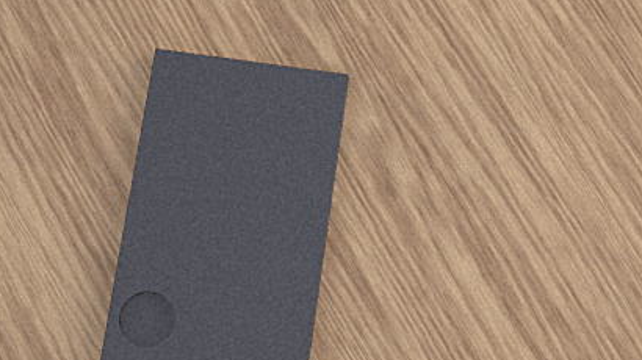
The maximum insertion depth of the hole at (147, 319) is 0.004 m.
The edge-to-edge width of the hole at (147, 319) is 0.026 m.
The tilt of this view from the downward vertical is 16 deg.
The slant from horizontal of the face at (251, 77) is 0 deg.
